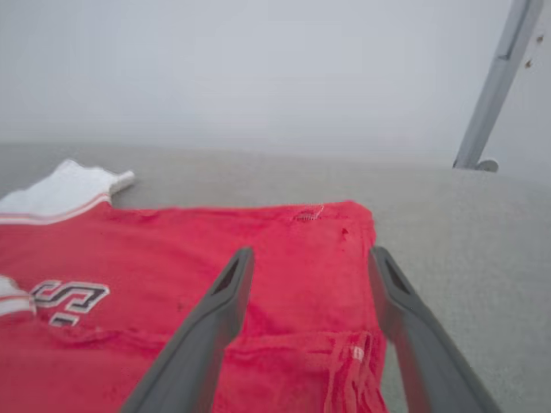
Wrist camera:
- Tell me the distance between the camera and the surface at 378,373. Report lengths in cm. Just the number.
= 17.8
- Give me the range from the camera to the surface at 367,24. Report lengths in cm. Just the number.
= 40.7
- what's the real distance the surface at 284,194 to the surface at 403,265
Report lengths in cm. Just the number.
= 14.9
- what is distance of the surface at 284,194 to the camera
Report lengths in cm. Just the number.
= 32.6
